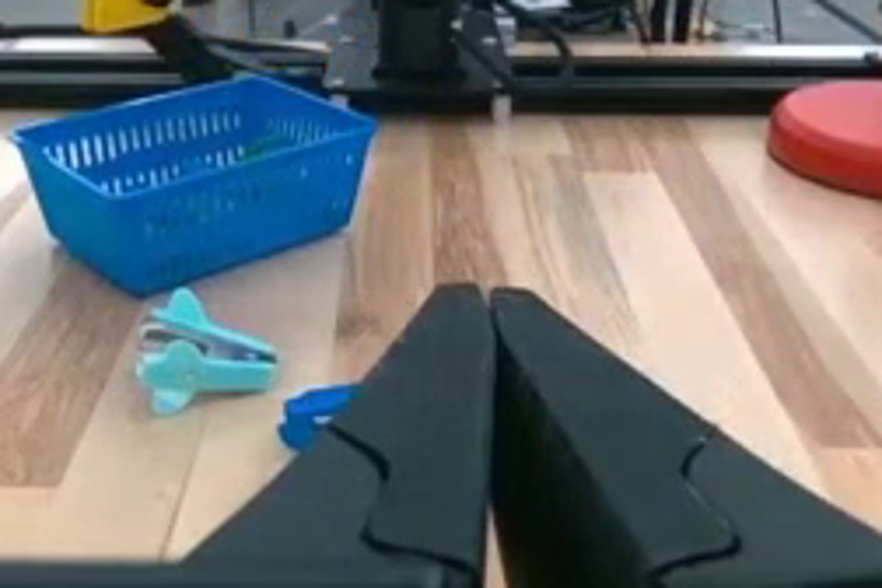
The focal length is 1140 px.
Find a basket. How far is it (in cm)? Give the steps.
Position in the image: (194, 180)
Edges: (45, 220), (368, 142)
Size in pixels = √((368 - 45)² + (220 - 142)²) = 332 px
True size ≈ 15.8 cm
Distance = focal length · true size / size in pixels = 1140 · 15.8 / 332 = 54.3 cm
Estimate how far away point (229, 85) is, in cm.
63.0
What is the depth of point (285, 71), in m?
0.782
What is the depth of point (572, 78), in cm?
77.7
